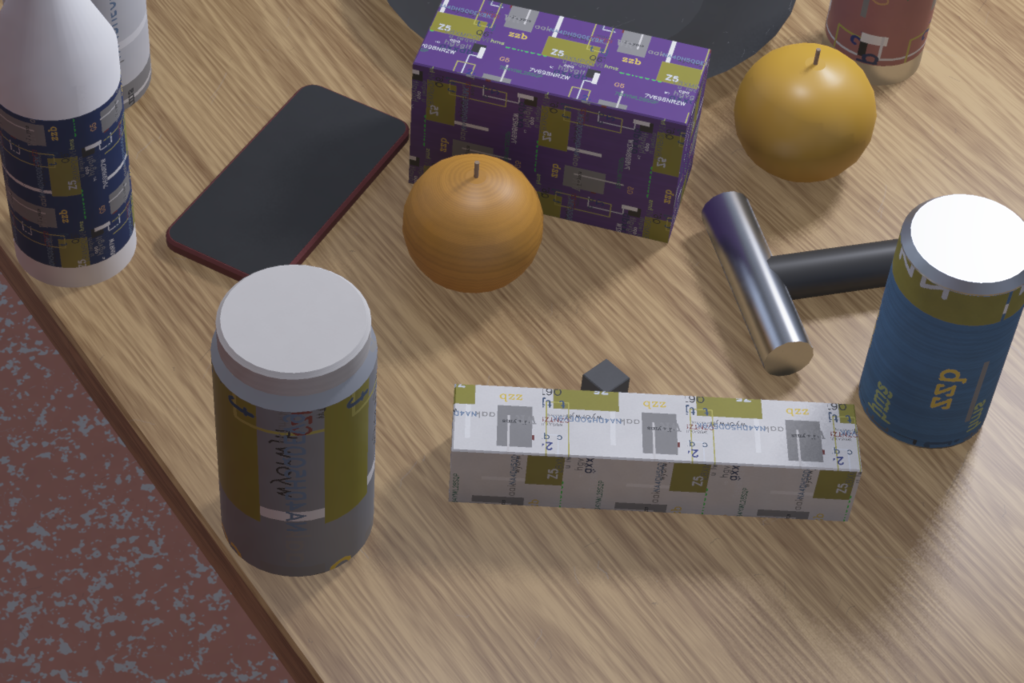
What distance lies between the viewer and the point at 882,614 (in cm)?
104.8

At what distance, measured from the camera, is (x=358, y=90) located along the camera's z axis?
4.168ft

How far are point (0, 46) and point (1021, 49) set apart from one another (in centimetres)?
61.6

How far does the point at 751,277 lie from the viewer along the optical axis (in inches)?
45.50

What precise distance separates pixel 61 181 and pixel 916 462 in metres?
0.449

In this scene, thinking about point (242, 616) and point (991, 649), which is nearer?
point (991, 649)

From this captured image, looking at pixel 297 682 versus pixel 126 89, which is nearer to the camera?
pixel 297 682

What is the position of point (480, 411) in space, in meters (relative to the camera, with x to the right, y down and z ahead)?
(-0.015, 0.034, 1.063)

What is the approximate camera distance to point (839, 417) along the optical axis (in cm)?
107.4

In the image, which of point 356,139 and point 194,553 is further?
point 194,553

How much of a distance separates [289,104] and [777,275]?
0.970 ft

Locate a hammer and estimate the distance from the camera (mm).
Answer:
(785, 279), 1160 mm

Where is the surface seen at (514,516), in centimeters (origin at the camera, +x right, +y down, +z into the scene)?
(0.1, 8.5, 107.4)

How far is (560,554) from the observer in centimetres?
106.0

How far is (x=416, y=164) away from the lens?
1.209 metres

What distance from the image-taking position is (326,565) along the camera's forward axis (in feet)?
3.394

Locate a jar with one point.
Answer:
[295, 419]

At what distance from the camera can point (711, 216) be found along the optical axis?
3.908ft

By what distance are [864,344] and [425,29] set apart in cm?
31.8
